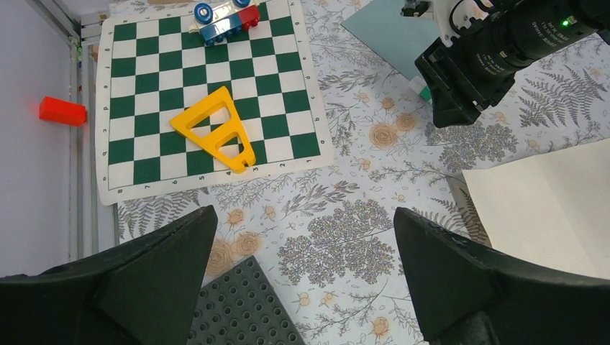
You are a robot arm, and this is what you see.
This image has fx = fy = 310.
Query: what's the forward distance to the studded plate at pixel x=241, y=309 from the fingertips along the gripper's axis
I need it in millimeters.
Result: 29 millimetres
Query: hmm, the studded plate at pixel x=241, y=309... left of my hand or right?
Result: left
